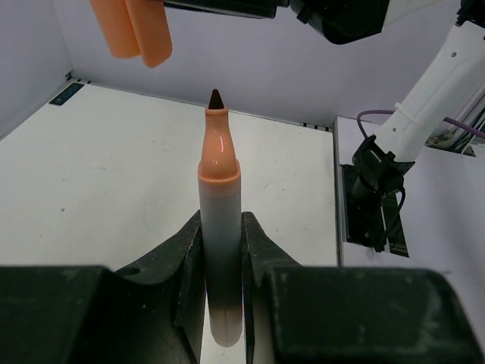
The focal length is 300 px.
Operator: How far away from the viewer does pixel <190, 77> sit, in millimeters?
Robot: 778 mm
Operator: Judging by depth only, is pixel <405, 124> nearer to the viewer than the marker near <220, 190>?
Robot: no
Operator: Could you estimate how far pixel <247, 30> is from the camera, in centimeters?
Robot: 67.0 cm
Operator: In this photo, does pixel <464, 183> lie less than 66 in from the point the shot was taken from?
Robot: yes
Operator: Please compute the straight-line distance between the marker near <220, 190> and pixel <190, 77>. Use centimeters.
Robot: 74.1 cm
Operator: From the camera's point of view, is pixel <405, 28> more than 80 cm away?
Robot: no
